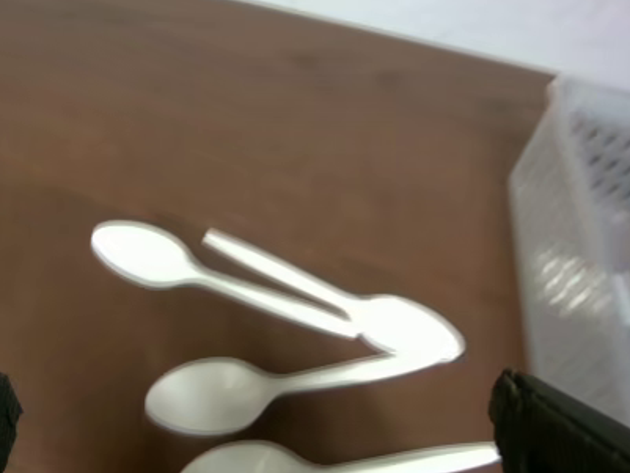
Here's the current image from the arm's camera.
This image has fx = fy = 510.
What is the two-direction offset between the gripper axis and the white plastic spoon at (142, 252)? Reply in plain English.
Go 2.5 inches left and 3.2 inches down.
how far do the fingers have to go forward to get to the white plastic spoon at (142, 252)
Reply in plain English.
Looks like 7.9 inches.
